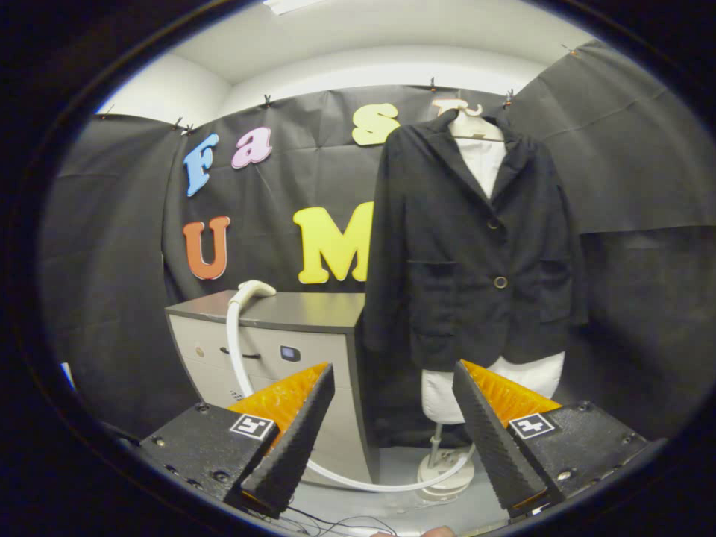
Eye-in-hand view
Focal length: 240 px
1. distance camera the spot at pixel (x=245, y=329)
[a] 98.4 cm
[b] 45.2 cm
[b] 45.2 cm
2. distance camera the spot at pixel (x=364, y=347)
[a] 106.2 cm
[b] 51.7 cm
[b] 51.7 cm
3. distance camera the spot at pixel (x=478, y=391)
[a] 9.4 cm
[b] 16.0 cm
[a] 9.4 cm
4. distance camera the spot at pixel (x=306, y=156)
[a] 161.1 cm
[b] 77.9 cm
[b] 77.9 cm
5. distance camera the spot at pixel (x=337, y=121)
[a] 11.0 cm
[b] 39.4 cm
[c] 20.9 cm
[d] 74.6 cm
[d] 74.6 cm
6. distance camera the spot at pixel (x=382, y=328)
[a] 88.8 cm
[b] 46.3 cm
[b] 46.3 cm
